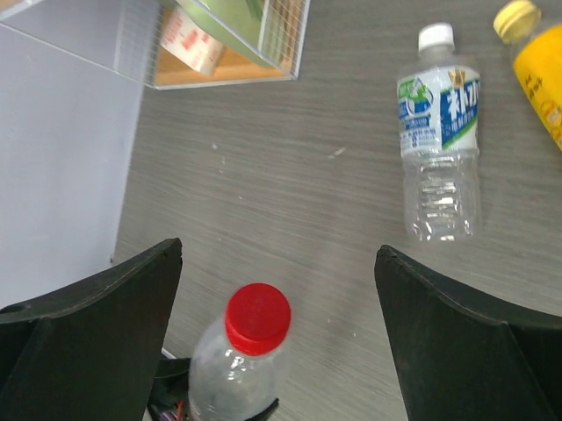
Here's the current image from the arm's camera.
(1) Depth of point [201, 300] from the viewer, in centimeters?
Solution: 53.4 cm, roughly.
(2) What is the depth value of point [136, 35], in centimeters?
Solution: Estimated at 57.6 cm.
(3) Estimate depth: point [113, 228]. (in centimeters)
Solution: Around 68.6 cm.
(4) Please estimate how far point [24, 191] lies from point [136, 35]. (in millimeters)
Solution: approx 331 mm
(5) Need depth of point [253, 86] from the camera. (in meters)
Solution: Its depth is about 0.491 m.
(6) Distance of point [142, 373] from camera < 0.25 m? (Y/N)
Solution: Y
